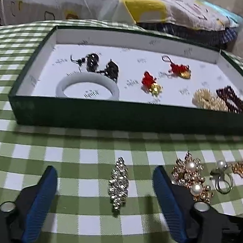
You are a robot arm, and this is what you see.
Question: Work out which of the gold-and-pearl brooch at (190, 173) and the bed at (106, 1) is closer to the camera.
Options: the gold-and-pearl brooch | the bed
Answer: the gold-and-pearl brooch

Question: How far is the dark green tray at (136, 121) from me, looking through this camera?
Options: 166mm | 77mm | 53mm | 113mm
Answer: 166mm

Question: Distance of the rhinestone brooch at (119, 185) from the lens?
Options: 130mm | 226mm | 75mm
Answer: 130mm

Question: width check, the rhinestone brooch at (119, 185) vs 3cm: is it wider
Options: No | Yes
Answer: No

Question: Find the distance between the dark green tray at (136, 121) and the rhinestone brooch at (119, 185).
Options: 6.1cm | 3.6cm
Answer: 6.1cm

